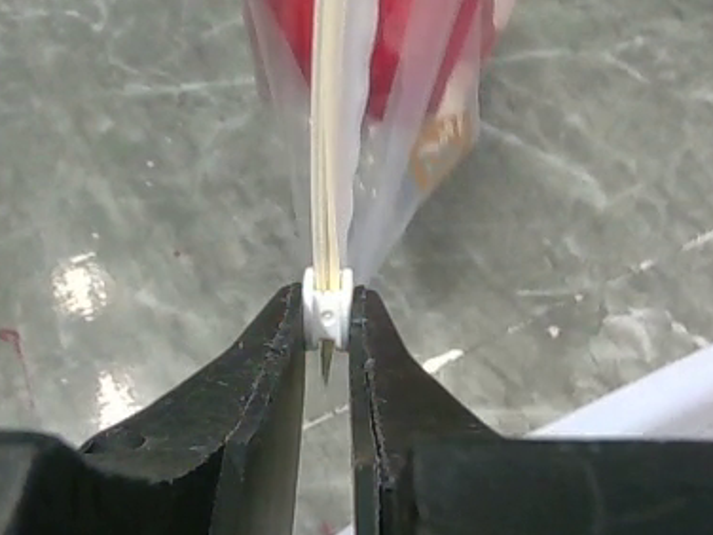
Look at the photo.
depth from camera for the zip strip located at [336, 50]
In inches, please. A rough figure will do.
5 inches.
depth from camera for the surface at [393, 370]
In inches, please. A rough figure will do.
4 inches.
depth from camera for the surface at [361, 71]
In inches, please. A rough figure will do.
5 inches.
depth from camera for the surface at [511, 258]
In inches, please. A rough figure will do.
14 inches.
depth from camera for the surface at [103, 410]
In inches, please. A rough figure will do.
13 inches.
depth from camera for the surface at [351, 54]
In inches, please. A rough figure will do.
5 inches.
